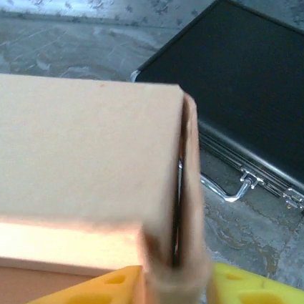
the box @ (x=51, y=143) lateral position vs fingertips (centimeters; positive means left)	+5.0
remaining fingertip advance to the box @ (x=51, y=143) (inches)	1.4
